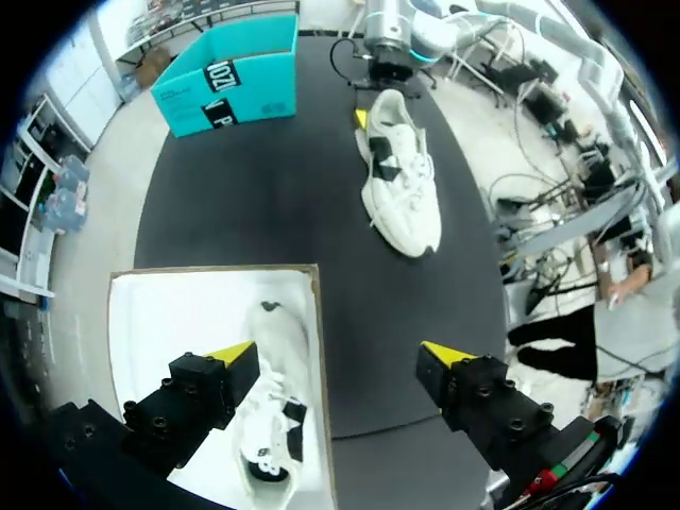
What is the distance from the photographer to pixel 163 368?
0.242 meters

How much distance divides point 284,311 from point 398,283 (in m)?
0.179

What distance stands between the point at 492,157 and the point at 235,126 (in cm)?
212.8

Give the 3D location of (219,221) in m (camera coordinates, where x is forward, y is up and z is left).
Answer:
(0.322, 0.063, 0.196)

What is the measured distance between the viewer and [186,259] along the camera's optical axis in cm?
29.9

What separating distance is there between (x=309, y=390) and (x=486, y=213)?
1.544 feet

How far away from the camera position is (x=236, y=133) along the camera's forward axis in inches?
14.56

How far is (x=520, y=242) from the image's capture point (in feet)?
2.952

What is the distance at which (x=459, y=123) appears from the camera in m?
1.608

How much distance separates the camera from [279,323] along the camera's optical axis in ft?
0.803

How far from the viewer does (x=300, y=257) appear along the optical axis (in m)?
0.326

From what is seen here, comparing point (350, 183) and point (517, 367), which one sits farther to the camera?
point (517, 367)

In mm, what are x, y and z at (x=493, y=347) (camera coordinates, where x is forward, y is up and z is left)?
(335, -168, -295)

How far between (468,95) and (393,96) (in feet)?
9.037

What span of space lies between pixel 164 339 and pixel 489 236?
2.059 ft

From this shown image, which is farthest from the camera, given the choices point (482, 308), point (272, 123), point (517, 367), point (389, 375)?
point (517, 367)

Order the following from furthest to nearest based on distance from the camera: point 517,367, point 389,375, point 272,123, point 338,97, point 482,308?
point 517,367
point 338,97
point 272,123
point 482,308
point 389,375

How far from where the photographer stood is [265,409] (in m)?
0.193

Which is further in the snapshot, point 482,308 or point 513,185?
point 513,185

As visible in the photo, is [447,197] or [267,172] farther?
[447,197]

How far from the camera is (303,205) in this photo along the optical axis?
0.348 m

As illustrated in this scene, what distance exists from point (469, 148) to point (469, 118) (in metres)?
0.550

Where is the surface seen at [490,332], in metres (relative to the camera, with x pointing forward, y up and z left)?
(0.341, -0.135, -0.284)
